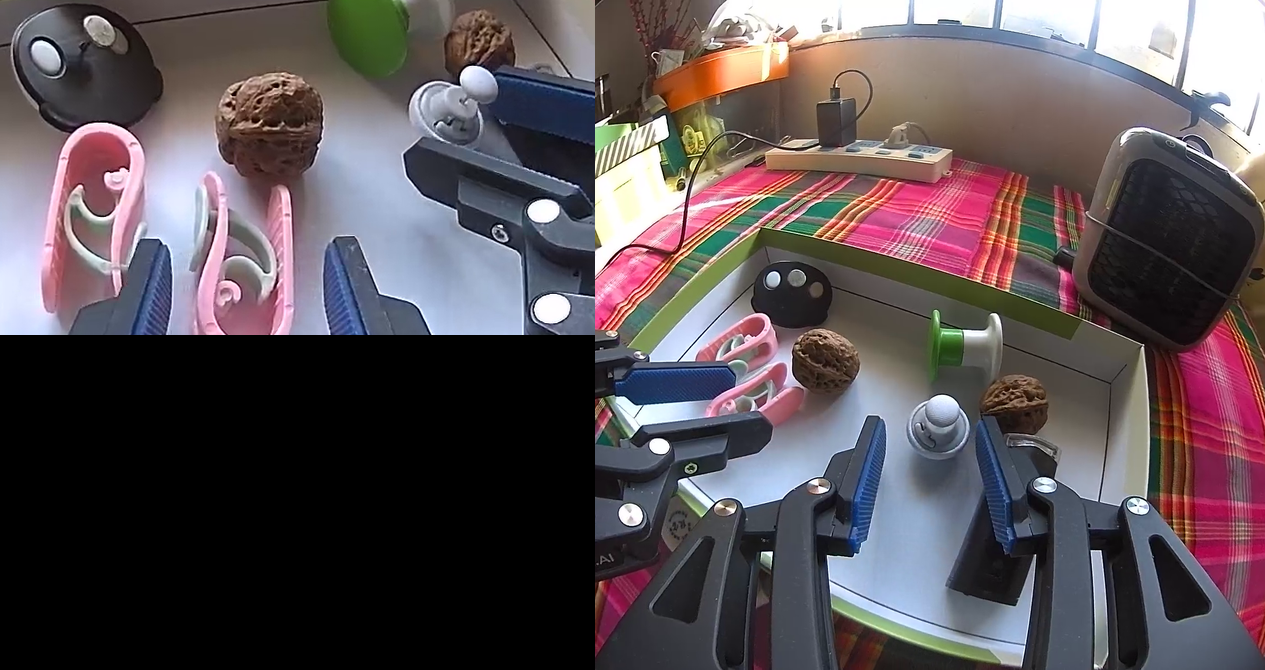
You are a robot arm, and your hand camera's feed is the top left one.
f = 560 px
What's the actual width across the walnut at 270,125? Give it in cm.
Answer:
approximately 2.8 centimetres
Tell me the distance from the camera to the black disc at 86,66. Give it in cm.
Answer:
approximately 14.7 centimetres
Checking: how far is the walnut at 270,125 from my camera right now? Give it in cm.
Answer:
approximately 14.1 centimetres
